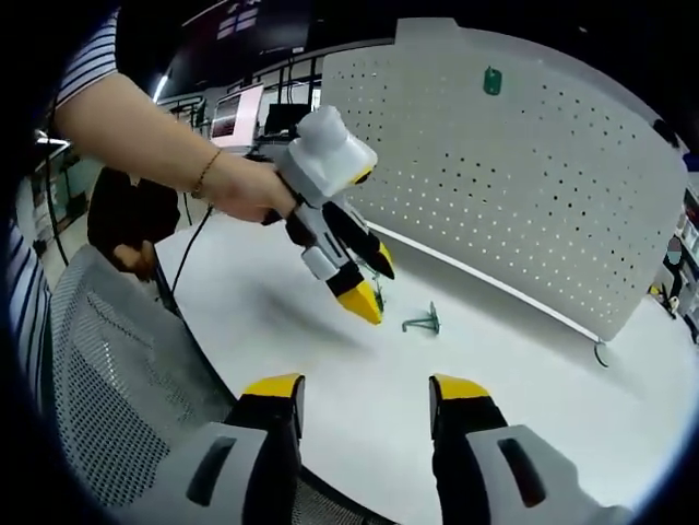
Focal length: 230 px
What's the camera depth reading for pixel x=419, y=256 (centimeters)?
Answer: 40.1
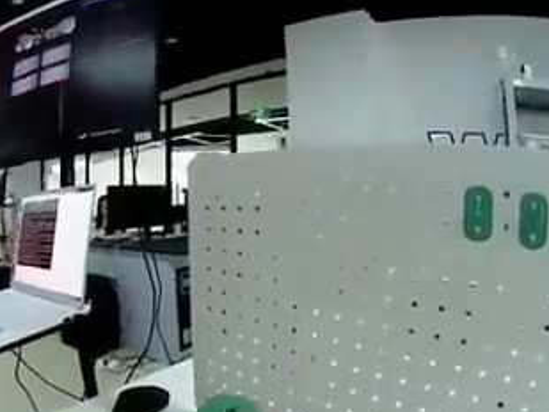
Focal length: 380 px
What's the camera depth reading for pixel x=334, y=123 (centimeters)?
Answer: 290.5
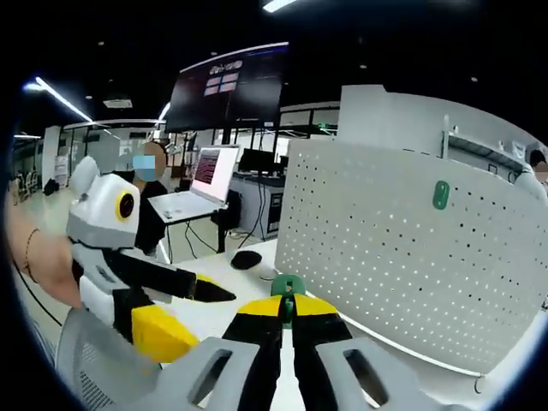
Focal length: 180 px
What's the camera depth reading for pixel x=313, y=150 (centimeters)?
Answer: 38.2
